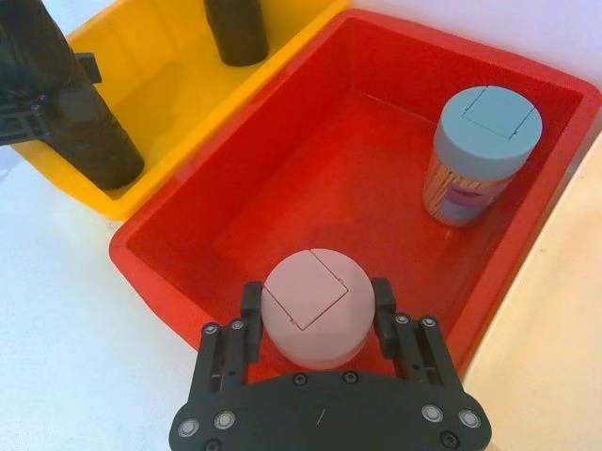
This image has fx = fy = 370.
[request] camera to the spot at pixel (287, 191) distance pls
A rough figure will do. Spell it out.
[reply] Eleven inches
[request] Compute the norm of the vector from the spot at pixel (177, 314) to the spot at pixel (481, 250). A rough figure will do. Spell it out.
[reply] Seven inches
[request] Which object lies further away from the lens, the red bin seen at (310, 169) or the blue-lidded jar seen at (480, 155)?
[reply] The red bin
